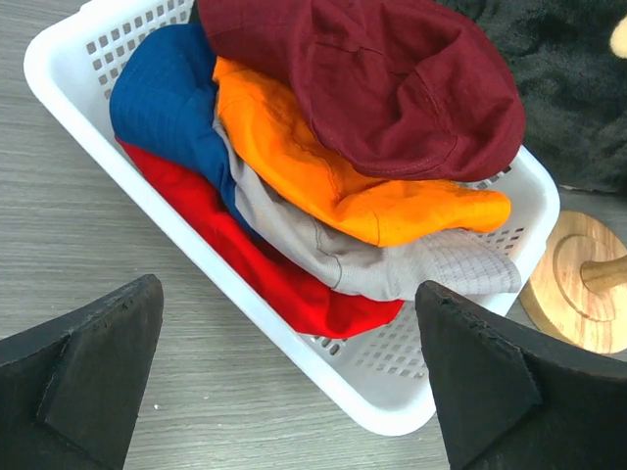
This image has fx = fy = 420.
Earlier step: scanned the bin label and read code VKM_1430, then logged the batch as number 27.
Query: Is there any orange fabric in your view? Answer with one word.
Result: Yes
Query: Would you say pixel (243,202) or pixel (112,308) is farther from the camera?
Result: pixel (243,202)
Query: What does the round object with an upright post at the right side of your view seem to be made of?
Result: It seems to be made of light-coloured wood.
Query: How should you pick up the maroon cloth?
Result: Pinch a raised fold of it and lift slowly straight up so the cloths beneath aren't dragged along.
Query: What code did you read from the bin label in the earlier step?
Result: The code read from the bin label was VKM_1430.
